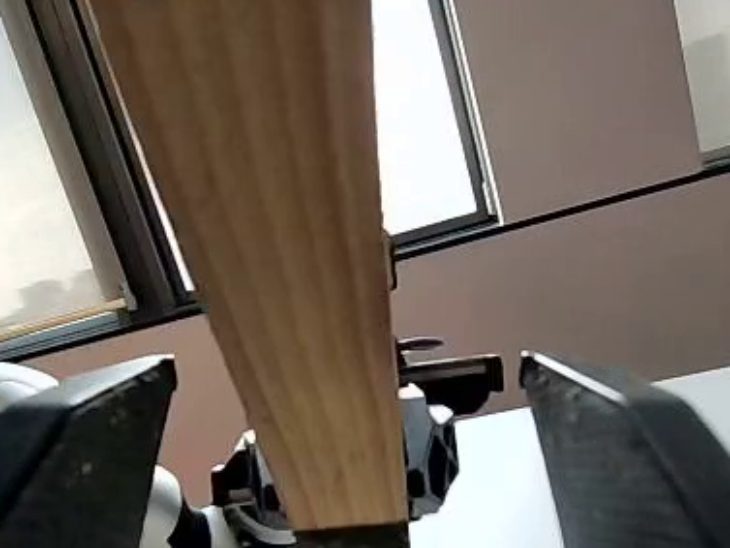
If I'm looking through this camera, how far away is the crossbar located at (270, 190)? The crossbar located at (270, 190) sits about 3.2in away.
how much behind the spot at (273, 124) is the spot at (401, 541) Around 2.1in deeper.
What depth would a depth sensor at the camera report for the spot at (204, 91)? Depth: 2.8in.
Range to the spot at (119, 35)? The spot at (119, 35) sits about 2.6in away.
